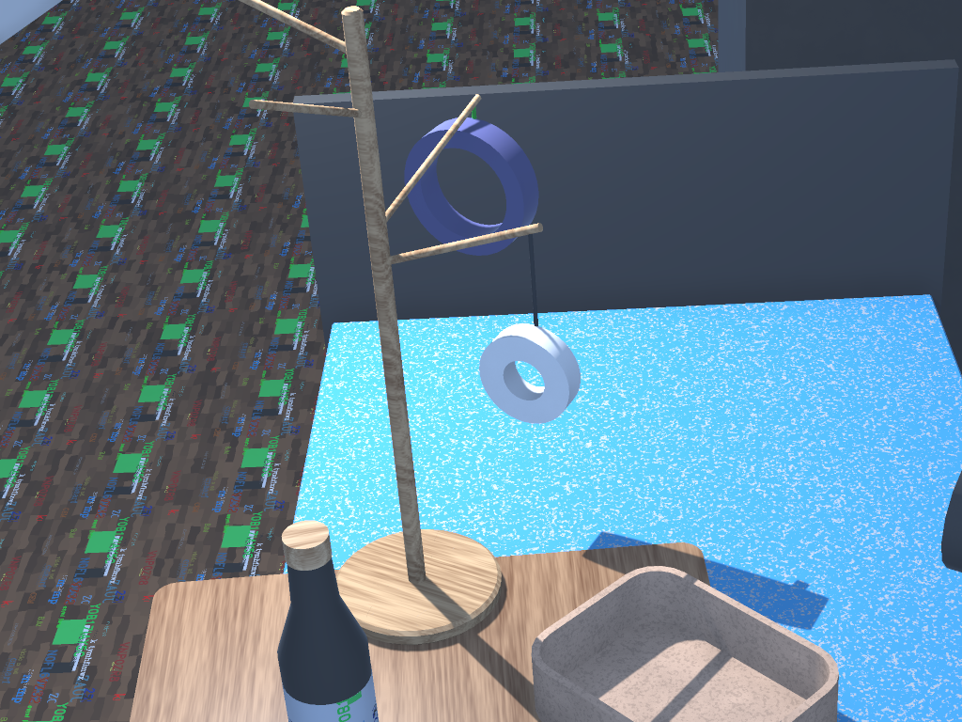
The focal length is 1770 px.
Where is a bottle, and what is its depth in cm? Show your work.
Pixel: (321, 637)
Opposite edges: (283, 629), (355, 619)
Span in the image = √((355 − 283)² + (629 − 619)²) = 73 px
True span ≈ 4.7 cm
Depth = focal length × true span ÷ span in the image = 1770 × 4.7 ÷ 73 = 114.0 cm
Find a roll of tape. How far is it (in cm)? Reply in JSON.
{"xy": [499, 159], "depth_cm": 132.7}
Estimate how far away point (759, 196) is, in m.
1.72
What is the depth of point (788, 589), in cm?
139.6
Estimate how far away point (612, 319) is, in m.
1.77
